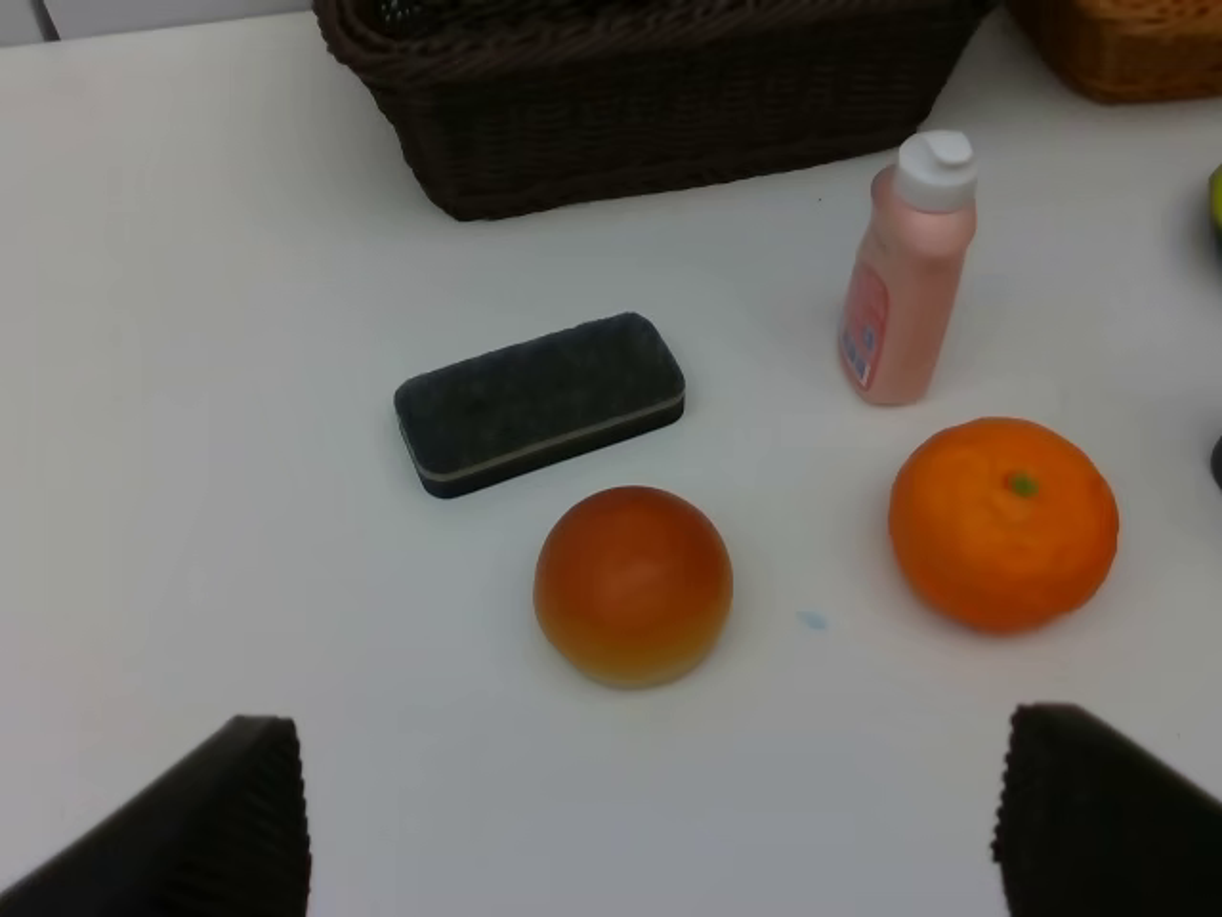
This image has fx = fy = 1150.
1. If the photo is rotated 180 degrees, on which side of the orange @ (1003, 520) does the fruit @ (634, 581) appear, left or right?
A: right
B: left
A: right
2. Which direction would be a mistaken instruction for sliding from the orange @ (1003, 520) over to the fruit @ (634, 581) in this image, left or right?
A: left
B: right
B: right
